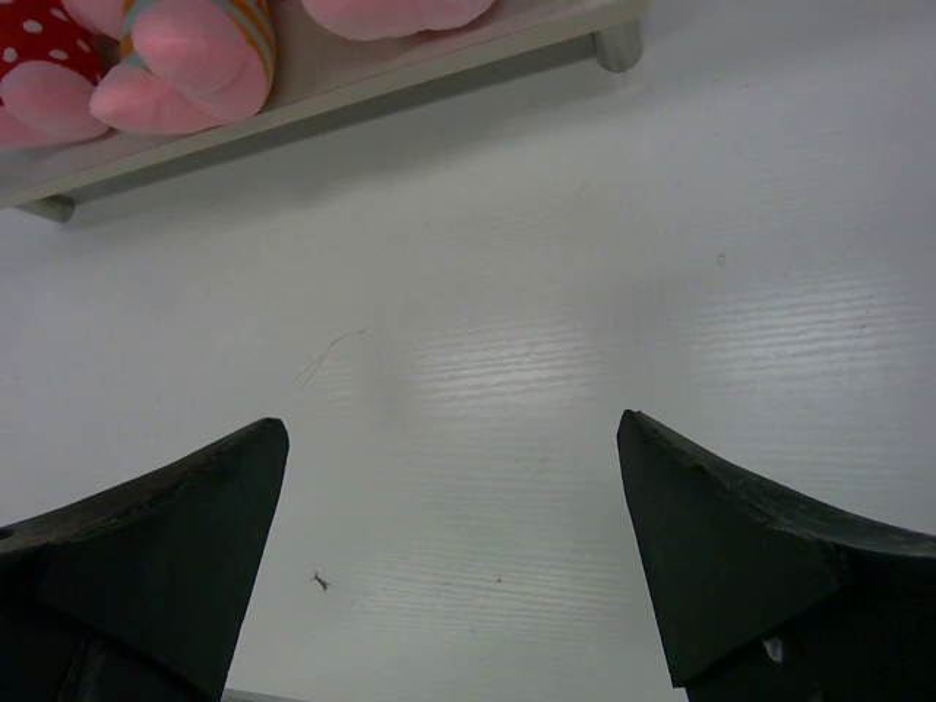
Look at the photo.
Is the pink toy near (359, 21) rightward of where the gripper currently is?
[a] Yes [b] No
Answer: b
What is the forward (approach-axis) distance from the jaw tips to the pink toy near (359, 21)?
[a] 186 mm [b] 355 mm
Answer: a
